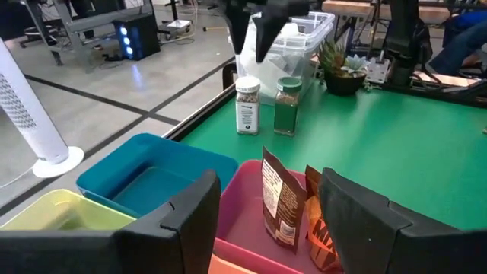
Input: Working up from the photo's lower edge, would the white-capped jar located at (247, 83) be met sooner than the reddish-brown packet located at (284, 193)?
A) no
B) yes
Output: A
Input: From the wrist camera's view, if the gripper slides left, is it moving away from or toward the dark green jar located at (290, 84)?
A) away from
B) toward
Output: A
Input: If paint floods the photo upward from the bottom, does the reddish-brown packet located at (284, 193) stay clear of it longer than the white-capped jar located at (247, 83)?
A) yes
B) no
Output: B
